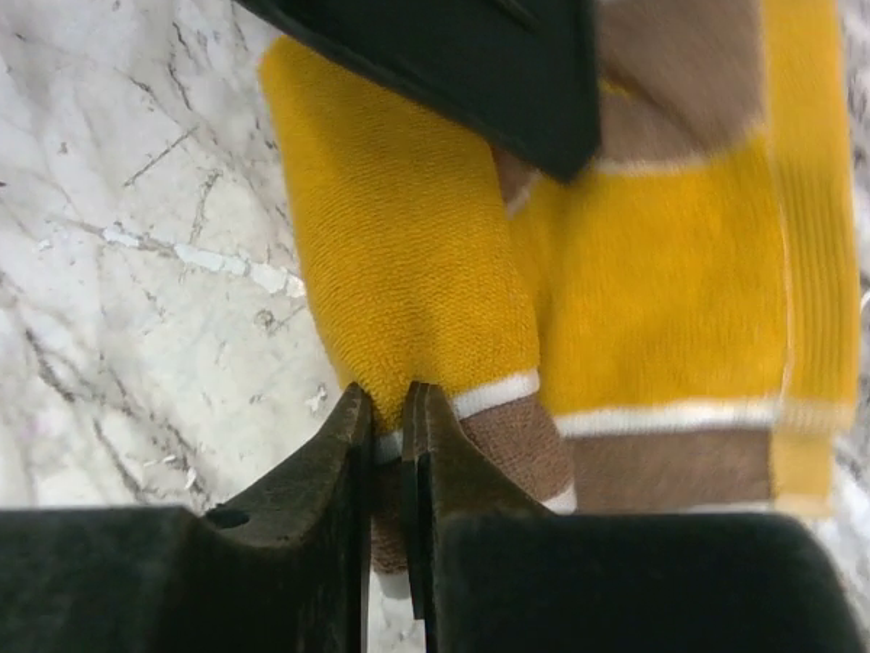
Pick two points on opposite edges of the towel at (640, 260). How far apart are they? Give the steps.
True span ≈ 12.9 cm
Edge pixels: (310, 304), (851, 233)
Apparent span = √((851 − 310)² + (304 − 233)²) = 546 px
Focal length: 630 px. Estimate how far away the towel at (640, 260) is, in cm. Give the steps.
Depth = focal length × true span ÷ apparent span = 630 × 12.9 ÷ 546 = 14.9 cm
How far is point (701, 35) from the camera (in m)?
0.148
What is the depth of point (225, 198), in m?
0.201
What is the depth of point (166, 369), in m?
0.205
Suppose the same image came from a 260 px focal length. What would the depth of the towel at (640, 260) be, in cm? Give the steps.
Depth = focal length × true span ÷ apparent span = 260 × 12.9 ÷ 546 = 6.1 cm
